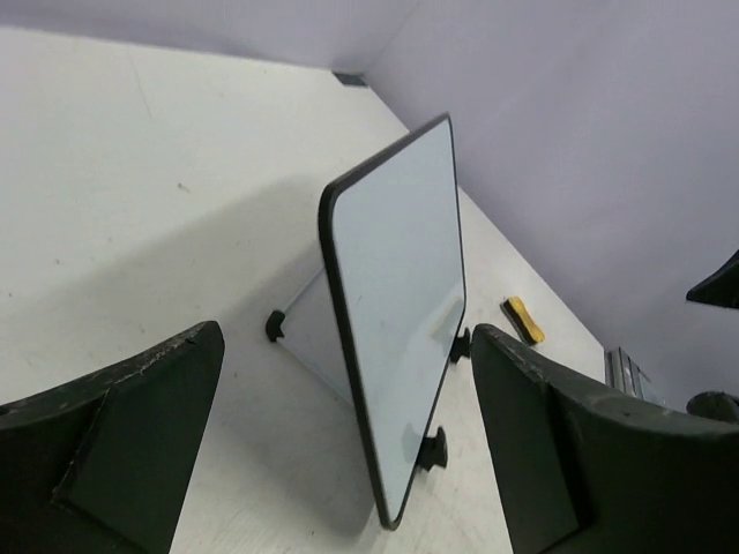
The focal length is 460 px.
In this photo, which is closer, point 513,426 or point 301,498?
point 513,426

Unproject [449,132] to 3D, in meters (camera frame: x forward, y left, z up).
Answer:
(0.434, -0.085, 0.143)

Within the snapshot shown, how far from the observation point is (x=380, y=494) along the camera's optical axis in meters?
0.252

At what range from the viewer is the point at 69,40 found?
0.377 m

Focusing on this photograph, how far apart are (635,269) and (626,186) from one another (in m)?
0.156

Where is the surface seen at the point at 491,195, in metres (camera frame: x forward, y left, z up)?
(0.890, -0.256, 0.169)

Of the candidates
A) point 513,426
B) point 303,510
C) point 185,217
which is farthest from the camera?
point 185,217

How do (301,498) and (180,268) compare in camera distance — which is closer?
(301,498)

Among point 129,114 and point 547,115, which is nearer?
point 129,114

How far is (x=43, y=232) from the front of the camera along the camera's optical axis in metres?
0.263

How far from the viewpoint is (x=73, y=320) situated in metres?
0.245

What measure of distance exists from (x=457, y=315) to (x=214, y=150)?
286mm

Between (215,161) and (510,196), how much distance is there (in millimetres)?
630

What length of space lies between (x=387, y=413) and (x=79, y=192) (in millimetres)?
244

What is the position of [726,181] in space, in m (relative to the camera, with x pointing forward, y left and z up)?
(0.733, -0.599, 0.163)

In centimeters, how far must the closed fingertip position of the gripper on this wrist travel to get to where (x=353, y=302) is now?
6.5

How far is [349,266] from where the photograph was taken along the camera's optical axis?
0.209m

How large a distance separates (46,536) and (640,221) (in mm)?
927

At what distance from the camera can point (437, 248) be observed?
1.237 ft

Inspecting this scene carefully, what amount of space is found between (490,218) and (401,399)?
693 millimetres

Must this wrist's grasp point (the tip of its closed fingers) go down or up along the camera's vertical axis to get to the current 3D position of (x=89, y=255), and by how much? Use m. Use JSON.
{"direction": "up", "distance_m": 0.032}

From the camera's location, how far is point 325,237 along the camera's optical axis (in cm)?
19.3

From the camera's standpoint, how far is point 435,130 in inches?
14.89

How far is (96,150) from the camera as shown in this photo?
1.068 ft

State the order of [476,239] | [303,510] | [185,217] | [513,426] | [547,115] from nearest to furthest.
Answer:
1. [513,426]
2. [303,510]
3. [185,217]
4. [476,239]
5. [547,115]

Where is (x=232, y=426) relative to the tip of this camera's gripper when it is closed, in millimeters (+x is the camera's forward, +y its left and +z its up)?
(120, 71, -70)

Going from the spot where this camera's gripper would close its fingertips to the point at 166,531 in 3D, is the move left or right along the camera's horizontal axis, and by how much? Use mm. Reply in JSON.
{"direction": "left", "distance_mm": 43}
